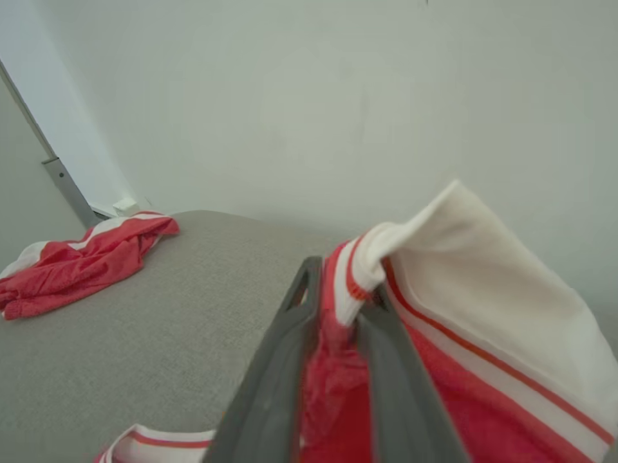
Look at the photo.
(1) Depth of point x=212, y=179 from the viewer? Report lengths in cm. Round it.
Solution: 73 cm.
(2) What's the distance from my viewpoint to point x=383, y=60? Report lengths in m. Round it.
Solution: Looks like 0.38 m.
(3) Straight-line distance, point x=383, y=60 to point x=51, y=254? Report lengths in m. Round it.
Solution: Just about 0.48 m.
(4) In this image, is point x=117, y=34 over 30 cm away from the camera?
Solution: Yes
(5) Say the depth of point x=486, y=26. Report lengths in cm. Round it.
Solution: I'd say 30 cm.
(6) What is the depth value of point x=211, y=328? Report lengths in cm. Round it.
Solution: Somewhere near 29 cm.
